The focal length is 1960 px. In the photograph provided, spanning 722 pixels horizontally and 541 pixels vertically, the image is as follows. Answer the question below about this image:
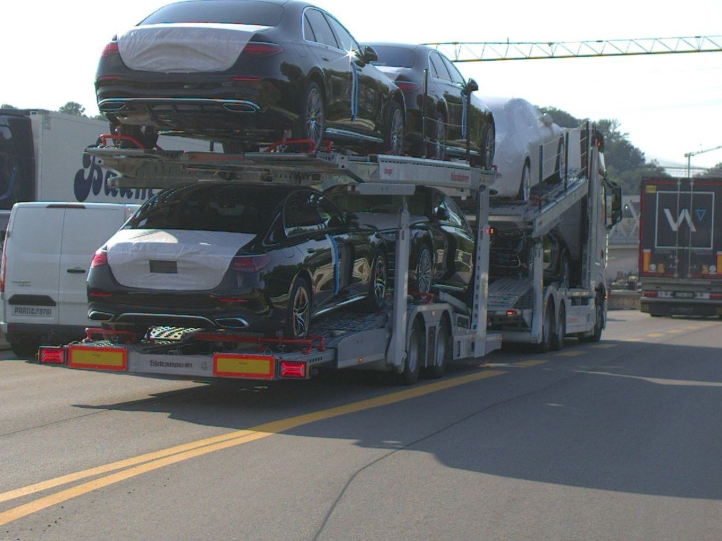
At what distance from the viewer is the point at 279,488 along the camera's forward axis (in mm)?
11826

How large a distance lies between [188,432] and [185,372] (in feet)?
6.58

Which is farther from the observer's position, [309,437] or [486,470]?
[309,437]

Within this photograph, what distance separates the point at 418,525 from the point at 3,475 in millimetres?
3101

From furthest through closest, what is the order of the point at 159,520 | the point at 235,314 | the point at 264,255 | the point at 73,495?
the point at 235,314 → the point at 264,255 → the point at 73,495 → the point at 159,520

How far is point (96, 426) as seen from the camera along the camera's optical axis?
50.2 feet

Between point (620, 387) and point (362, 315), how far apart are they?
3.19 meters

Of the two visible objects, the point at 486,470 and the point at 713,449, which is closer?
the point at 486,470

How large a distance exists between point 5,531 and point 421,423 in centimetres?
699

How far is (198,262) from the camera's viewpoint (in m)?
16.9

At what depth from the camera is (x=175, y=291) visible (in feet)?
55.9

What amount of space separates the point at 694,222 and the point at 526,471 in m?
43.9

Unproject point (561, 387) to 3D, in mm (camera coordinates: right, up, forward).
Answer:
(2193, -1280, 21594)

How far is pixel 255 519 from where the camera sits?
10456 millimetres

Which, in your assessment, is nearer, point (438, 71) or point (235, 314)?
point (235, 314)

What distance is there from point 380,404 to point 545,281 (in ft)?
36.7

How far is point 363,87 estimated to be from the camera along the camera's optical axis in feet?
62.2

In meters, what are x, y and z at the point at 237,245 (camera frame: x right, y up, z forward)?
(-1.07, 0.21, 17.07)

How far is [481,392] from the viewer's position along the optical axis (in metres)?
20.4

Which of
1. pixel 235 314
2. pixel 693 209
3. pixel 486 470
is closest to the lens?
pixel 486 470

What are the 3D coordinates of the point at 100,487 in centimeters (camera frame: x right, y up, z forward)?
(-154, -128, 1157)

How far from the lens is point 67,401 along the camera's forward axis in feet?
57.9

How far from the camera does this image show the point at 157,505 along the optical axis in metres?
10.9
